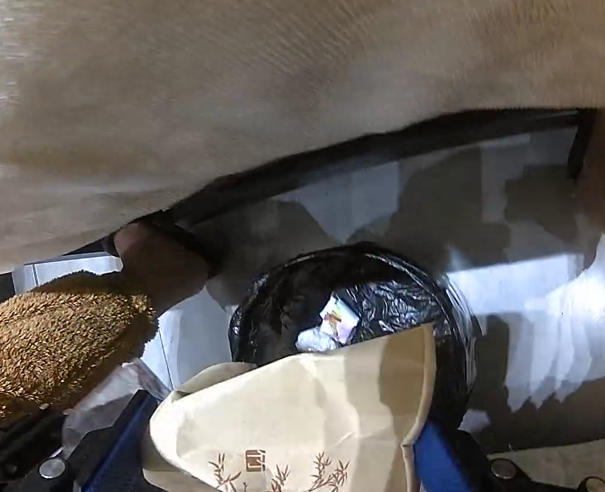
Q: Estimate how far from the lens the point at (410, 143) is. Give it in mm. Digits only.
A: 403
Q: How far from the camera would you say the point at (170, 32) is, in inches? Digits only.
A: 2.7
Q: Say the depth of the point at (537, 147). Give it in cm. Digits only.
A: 36.3
